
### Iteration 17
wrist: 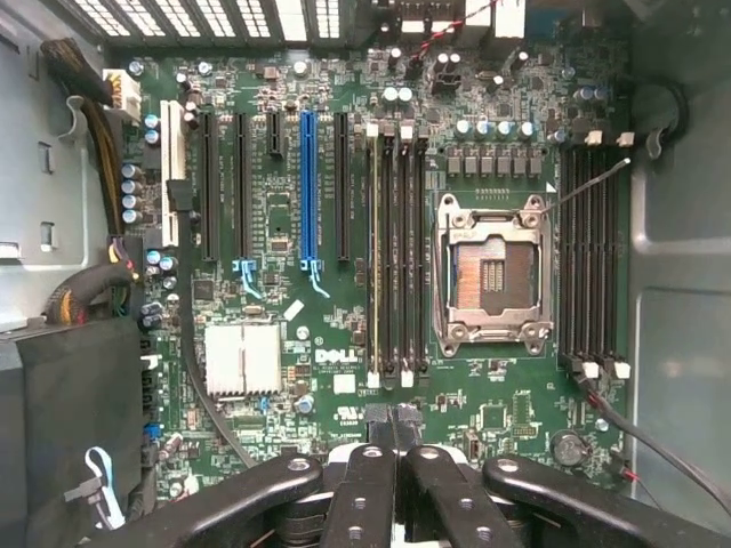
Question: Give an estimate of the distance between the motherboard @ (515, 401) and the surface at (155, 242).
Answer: Straight line: 25.1cm.

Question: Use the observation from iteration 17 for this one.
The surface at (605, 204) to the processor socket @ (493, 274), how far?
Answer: Around 8.7cm.

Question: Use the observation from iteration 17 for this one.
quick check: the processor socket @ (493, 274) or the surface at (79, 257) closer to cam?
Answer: That would be the surface at (79, 257).


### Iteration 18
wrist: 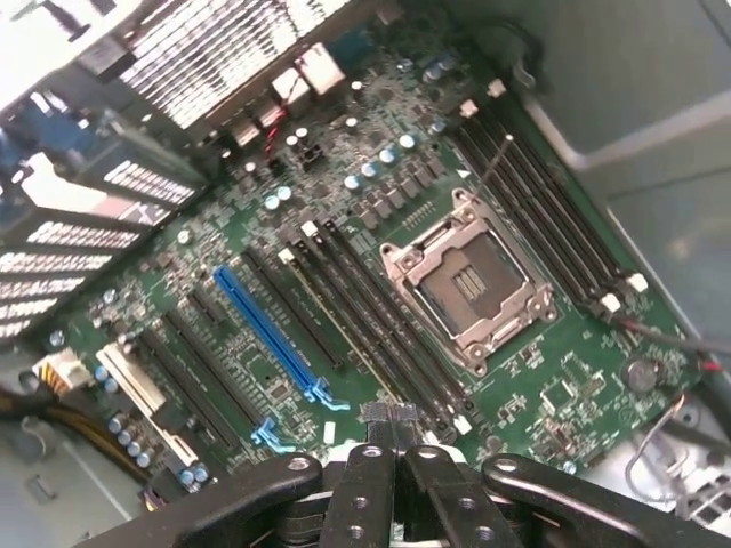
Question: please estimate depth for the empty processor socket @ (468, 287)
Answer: About 28.1cm from the camera.

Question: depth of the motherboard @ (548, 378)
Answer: 28.6cm from the camera.

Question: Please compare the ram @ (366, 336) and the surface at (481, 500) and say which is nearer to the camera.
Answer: Closer: the surface at (481, 500)

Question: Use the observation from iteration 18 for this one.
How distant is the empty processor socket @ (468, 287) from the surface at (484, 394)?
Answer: That's roughly 6.9cm.

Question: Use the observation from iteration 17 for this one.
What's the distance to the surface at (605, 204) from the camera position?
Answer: It's roughly 29.1cm from the lens.

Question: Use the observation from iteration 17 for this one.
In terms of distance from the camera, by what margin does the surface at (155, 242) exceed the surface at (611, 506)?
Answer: by 19.1cm

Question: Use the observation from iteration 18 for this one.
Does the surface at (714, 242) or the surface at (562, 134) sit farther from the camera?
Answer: That's the surface at (562, 134).

